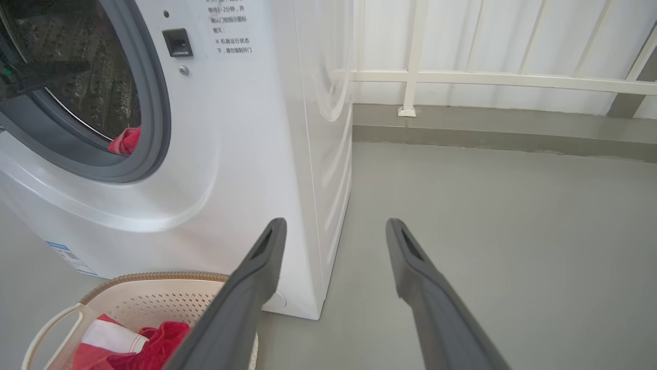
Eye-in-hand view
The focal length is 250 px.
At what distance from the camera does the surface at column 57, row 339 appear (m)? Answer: 0.504 metres
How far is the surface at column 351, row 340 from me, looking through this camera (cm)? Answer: 47.7 centimetres
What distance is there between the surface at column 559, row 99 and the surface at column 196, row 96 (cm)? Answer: 150.1 centimetres
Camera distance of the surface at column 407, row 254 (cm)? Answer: 8.6 centimetres
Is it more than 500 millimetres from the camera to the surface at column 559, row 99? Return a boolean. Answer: true
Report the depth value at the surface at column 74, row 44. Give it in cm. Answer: 51.2 centimetres
